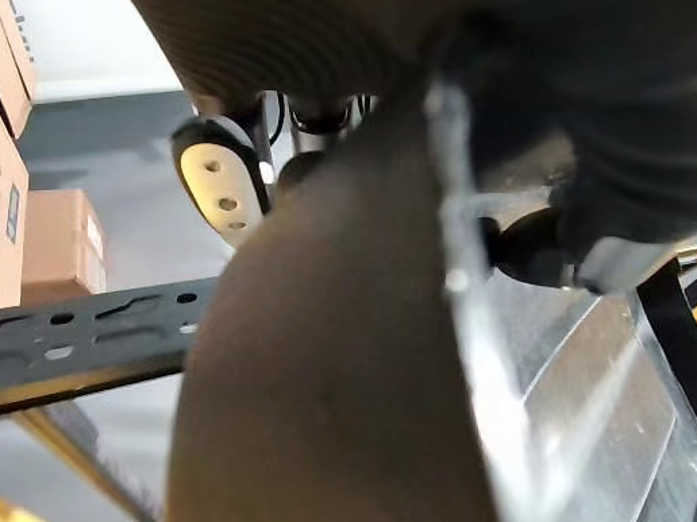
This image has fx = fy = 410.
Input: How far does the spot at pixel column 359, row 314 lie from the point of view of this shot? (in centimeters) Number only.
Output: 6.4
Input: What's the z-distance of the spot at pixel column 392, row 329 from the camera? (in centimeters) Number only.
Output: 6.2
Input: Depth reading at the spot at pixel column 368, row 211? (in centimeters) Number only.
Output: 6.6
Input: Depth reading at the spot at pixel column 276, row 82? (in centimeters) Number only.
Output: 9.4
Input: how far away is the spot at pixel column 439, row 101 from the camera in this shot
(in centimeters) Number only.
Output: 6.7
Input: What is the distance between the camera and the spot at pixel column 189, row 414? (in centimeters) Number only.
Output: 7.4
Input: In this picture, how far from the camera is the spot at pixel column 299, row 10? (in centimeters) Number only.
Output: 7.6
